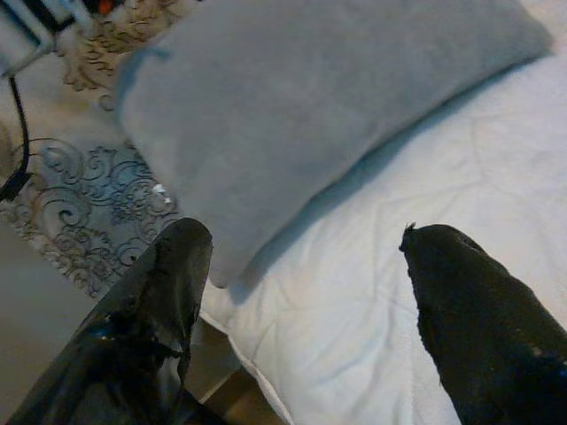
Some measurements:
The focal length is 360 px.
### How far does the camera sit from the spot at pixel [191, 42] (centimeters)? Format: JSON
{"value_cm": 32}

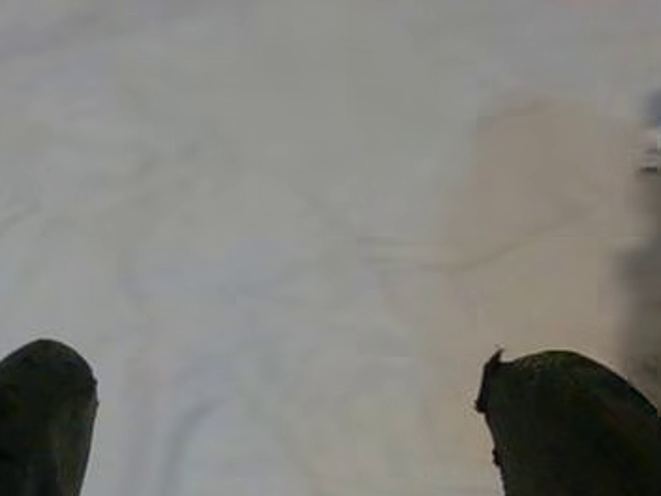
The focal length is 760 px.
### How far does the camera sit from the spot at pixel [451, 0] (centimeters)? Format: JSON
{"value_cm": 57}

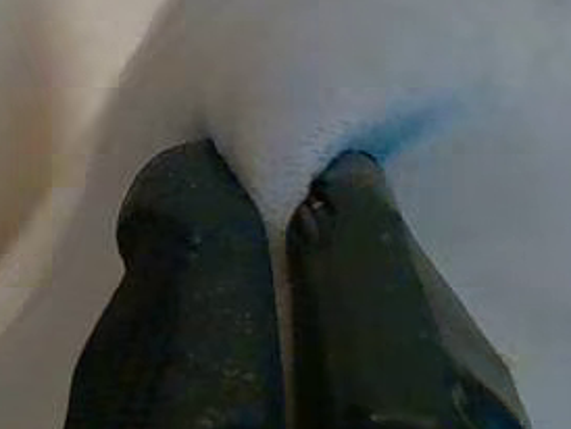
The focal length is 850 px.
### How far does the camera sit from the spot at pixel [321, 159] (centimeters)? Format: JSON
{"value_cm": 9}

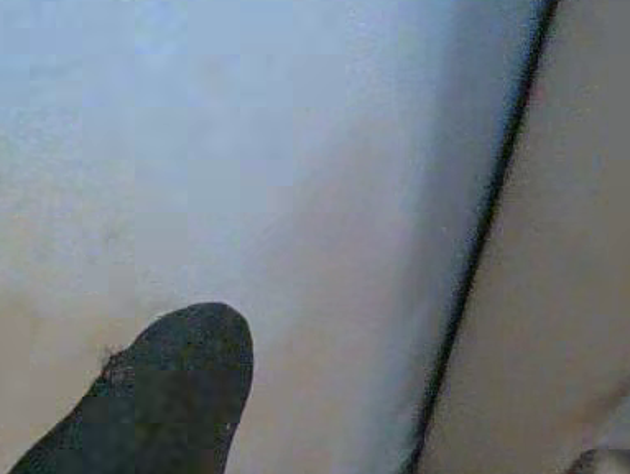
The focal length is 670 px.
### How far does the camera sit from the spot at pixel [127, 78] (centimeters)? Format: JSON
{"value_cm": 18}

